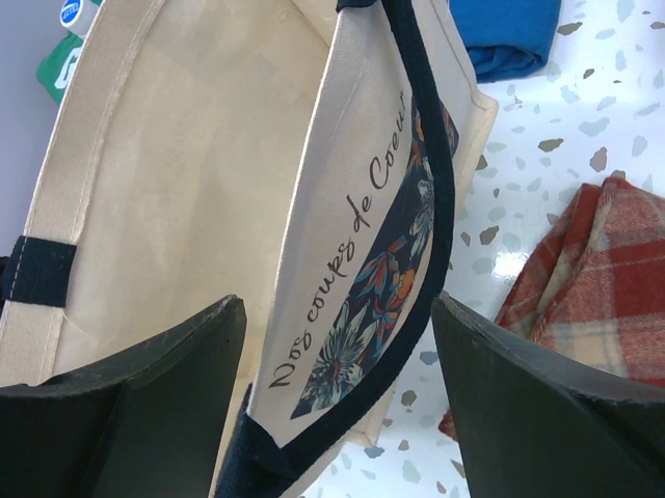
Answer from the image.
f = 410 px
depth of point (188, 244):
30.5 centimeters
point (162, 44) z-depth:
26.3 centimeters
nearer to lens (point (374, 458) / point (121, 74)):
point (121, 74)
nearer the camera, point (454, 63) or point (485, 449):
point (485, 449)
est. distance point (162, 44) to point (604, 67):
34.8 centimeters
camera range to point (604, 67):
34.1 centimeters
point (188, 244) / point (454, 63) distance:
23.5 centimeters
